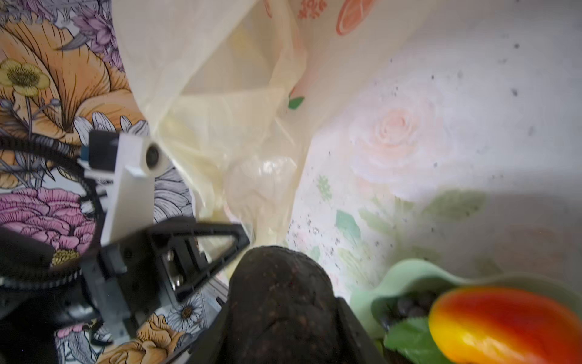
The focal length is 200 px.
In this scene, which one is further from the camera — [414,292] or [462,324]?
[414,292]

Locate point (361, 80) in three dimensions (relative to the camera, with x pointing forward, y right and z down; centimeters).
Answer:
(22.8, 8.6, -11.8)

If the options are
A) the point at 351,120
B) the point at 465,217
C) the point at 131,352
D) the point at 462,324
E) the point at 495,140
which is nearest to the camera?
the point at 462,324

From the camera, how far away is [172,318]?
0.68 meters

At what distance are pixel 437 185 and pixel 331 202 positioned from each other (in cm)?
12.4

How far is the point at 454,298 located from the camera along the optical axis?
0.15 metres

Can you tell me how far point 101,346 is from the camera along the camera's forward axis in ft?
1.78

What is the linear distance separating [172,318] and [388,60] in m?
0.85

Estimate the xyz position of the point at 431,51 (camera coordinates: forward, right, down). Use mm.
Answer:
(185, 133, -120)

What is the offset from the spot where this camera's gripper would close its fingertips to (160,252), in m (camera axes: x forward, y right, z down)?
(0.064, -0.096, -0.007)

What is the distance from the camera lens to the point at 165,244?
0.529 ft

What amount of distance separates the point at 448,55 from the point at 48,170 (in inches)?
27.59

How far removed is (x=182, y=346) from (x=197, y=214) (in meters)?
0.78

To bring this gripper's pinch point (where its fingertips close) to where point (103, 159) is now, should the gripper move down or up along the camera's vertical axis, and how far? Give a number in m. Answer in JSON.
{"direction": "up", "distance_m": 0.076}

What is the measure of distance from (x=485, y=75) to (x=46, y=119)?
0.71 meters

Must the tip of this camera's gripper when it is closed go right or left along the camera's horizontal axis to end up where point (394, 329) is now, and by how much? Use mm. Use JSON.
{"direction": "right", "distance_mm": 104}

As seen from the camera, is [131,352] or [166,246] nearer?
[166,246]

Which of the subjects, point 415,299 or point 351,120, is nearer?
point 415,299

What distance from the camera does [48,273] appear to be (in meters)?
0.15

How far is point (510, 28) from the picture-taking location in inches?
6.05

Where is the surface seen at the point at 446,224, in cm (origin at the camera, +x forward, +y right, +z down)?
(20.7, 16.4, 3.0)

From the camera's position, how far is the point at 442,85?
18.5 centimetres

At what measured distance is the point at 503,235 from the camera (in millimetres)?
180

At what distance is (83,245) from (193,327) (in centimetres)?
44.7

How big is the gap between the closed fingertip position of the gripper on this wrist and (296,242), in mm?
263

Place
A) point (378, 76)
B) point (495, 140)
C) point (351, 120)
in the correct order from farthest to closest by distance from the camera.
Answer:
1. point (351, 120)
2. point (378, 76)
3. point (495, 140)

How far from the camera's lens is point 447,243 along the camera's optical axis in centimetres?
21.0
